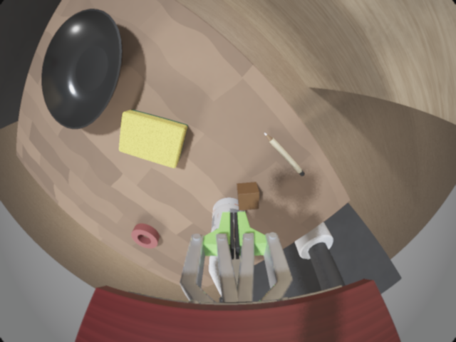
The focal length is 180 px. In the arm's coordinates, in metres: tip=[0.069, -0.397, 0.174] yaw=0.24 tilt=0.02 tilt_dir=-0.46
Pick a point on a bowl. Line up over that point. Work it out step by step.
Bowl: pixel (82, 68)
Spot straight below the gripper: (228, 148)
Offset right in the image ≈ -0.234 m
Offset up in the image ≈ 0.154 m
Image right, in the arm's axes = (cos(yaw), sin(yaw)) = (cos(0.24), sin(0.24)) = (0.971, 0.238)
Image up, in the arm's axes = (-sin(yaw), cos(yaw)) = (-0.238, 0.971)
Move = offset right * image right + offset up * image up = -0.234 * (0.971, 0.238) + 0.154 * (-0.238, 0.971) = (-0.264, 0.094) m
New position = tip + move = (0.069, -0.397) + (-0.264, 0.094) = (-0.195, -0.303) m
Length of the move = sqrt((-0.264)^2 + 0.094^2) = 0.280 m
Lined up before moving (within 0.02 m)? 0.280 >= 0.02, so no
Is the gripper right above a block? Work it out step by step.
Block: pixel (248, 196)
Spot straight below the gripper: (228, 148)
Offset right in the image ≈ 0.028 m
Offset up in the image ≈ -0.062 m
Image right, in the arm's axes = (cos(yaw), sin(yaw)) = (cos(0.24), sin(0.24)) = (0.971, 0.238)
Image up, in the arm's axes = (-sin(yaw), cos(yaw)) = (-0.238, 0.971)
Move = offset right * image right + offset up * image up = 0.028 * (0.971, 0.238) + (-0.062) * (-0.238, 0.971) = (0.042, -0.054) m
New position = tip + move = (0.069, -0.397) + (0.042, -0.054) = (0.111, -0.451) m
Length of the move = sqrt(0.042^2 + (-0.054)^2) = 0.068 m
Lined up (within 0.02 m)? 0.068 >= 0.02, so no
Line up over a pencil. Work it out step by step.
Pencil: pixel (285, 154)
Spot straight below the gripper: (228, 148)
Offset right in the image ≈ 0.085 m
Offset up in the image ≈ -0.006 m
Image right, in the arm's axes = (cos(yaw), sin(yaw)) = (cos(0.24), sin(0.24)) = (0.971, 0.238)
Image up, in the arm's axes = (-sin(yaw), cos(yaw)) = (-0.238, 0.971)
Move = offset right * image right + offset up * image up = 0.085 * (0.971, 0.238) + (-0.006) * (-0.238, 0.971) = (0.084, 0.014) m
New position = tip + move = (0.069, -0.397) + (0.084, 0.014) = (0.153, -0.383) m
Length of the move = sqrt(0.084^2 + 0.014^2) = 0.085 m
Lined up before moving (within 0.02 m)? 0.085 >= 0.02, so no
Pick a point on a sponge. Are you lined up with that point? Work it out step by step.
Sponge: pixel (152, 137)
Spot straight below the gripper: (228, 148)
Offset right in the image ≈ -0.103 m
Offset up in the image ≈ 0.028 m
Image right, in the arm's axes = (cos(yaw), sin(yaw)) = (cos(0.24), sin(0.24)) = (0.971, 0.238)
Image up, in the arm's axes = (-sin(yaw), cos(yaw)) = (-0.238, 0.971)
Move = offset right * image right + offset up * image up = -0.103 * (0.971, 0.238) + 0.028 * (-0.238, 0.971) = (-0.107, 0.003) m
New position = tip + move = (0.069, -0.397) + (-0.107, 0.003) = (-0.038, -0.394) m
Length of the move = sqrt((-0.107)^2 + 0.003^2) = 0.107 m
Lined up (within 0.02 m)? 0.107 >= 0.02, so no
